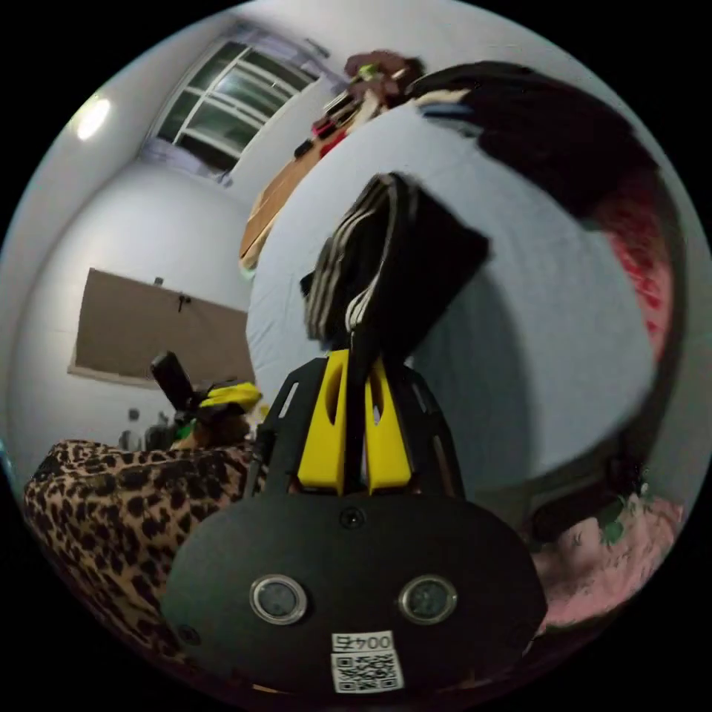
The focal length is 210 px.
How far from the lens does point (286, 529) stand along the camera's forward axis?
0.135 feet

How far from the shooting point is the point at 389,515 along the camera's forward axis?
45 millimetres

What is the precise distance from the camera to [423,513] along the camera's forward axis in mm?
45

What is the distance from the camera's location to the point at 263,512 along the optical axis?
4.4cm

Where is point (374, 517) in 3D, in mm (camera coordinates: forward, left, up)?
(45, -4, -40)

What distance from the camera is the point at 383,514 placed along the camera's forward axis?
0.045 metres

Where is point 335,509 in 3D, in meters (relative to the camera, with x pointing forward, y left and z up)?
(0.047, 0.006, -0.039)

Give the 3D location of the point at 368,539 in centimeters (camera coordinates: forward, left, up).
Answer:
(4.0, -0.2, -4.3)

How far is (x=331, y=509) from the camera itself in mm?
46

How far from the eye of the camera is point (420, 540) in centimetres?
3.9

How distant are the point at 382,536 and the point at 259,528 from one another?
0.032 metres

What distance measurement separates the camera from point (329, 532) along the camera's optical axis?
41 mm

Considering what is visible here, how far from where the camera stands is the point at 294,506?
4.7 centimetres
